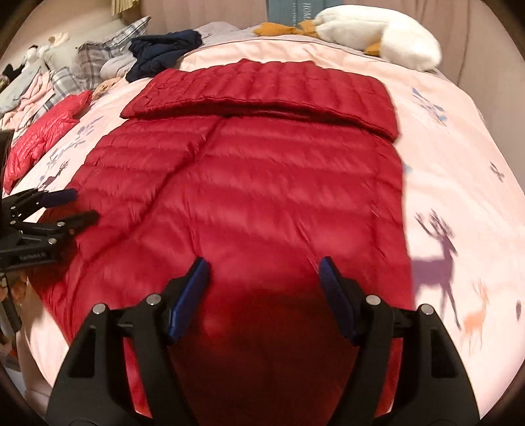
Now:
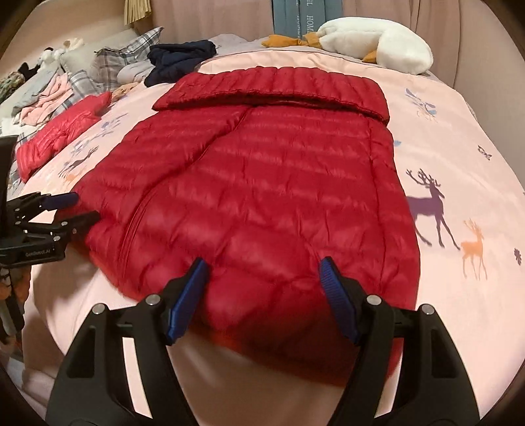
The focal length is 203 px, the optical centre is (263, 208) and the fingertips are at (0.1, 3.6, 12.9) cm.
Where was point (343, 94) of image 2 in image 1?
[342, 102]
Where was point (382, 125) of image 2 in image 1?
[390, 145]
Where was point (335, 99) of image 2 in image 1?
[331, 110]
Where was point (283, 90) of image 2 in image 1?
[263, 97]
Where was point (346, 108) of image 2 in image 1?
[347, 122]
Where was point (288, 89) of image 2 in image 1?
[270, 95]
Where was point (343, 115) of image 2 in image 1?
[342, 133]
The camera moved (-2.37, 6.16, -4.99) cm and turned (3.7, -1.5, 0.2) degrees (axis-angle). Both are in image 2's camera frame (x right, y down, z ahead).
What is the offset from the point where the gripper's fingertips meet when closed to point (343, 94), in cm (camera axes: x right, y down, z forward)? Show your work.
Match in image 1: (342, 102)
Lens distortion: too large to triangulate
Depth by eye: about 24.9 cm
Right of the camera: about 11.9 cm
Down from the camera: about -16.9 cm
From the fingertips = (right, down, depth) - fingertips = (11.9, -16.9, 24.9) - (0.1, 3.6, 12.9) = (11.8, -20.5, 12.0) cm
Would the fingertips close on that exact spot? no
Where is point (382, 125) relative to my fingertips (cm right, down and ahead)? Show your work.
Match in image 1: (390, 145)
Lens distortion: too large to triangulate
Depth by eye: about 22.5 cm
Right of the camera: about 16.3 cm
Down from the camera: about -11.3 cm
From the fingertips = (right, down, depth) - fingertips = (16.3, -11.3, 22.5) - (0.1, 3.6, 12.9) = (16.2, -14.9, 9.6) cm
Would the fingertips close on that exact spot? no
